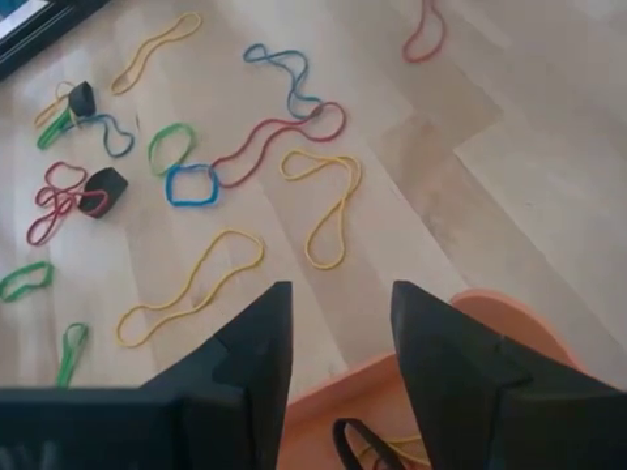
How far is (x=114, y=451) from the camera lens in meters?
0.036

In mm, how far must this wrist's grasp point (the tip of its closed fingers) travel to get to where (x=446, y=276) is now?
191

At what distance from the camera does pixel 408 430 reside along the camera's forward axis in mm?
251

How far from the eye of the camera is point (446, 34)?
365 mm

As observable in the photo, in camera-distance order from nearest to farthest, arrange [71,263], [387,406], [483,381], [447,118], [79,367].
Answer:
[483,381]
[387,406]
[447,118]
[79,367]
[71,263]

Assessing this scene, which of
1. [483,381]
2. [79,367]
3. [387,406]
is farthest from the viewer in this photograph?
[79,367]

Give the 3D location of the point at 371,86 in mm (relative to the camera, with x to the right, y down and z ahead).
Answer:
(50, -129, 370)

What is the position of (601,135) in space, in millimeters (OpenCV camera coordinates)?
(189, -66, 285)

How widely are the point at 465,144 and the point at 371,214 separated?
0.086m

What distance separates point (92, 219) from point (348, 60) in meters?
0.300

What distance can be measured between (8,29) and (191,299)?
0.640m

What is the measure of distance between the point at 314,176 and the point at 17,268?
1.114ft

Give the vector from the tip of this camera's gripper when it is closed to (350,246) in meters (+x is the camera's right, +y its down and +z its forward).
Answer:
(0.021, -0.010, 0.206)

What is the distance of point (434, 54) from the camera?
361mm

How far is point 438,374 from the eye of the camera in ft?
0.259

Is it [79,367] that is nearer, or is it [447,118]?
[447,118]

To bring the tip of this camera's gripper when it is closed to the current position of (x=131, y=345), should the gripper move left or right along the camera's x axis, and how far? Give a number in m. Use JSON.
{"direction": "left", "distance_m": 0.157}

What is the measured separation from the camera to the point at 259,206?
0.360 m

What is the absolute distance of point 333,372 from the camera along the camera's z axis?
11.10 inches

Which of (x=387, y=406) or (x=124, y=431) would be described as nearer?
(x=124, y=431)

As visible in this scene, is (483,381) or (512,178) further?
(512,178)

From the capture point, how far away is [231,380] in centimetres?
6.1

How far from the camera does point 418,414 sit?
0.089 metres

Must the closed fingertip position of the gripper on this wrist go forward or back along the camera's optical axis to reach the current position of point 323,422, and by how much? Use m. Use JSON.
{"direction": "forward", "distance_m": 0.159}

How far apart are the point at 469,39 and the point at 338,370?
0.930 ft

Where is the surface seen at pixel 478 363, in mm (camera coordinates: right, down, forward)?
(25, 20, 66)

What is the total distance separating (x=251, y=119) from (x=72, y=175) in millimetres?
229
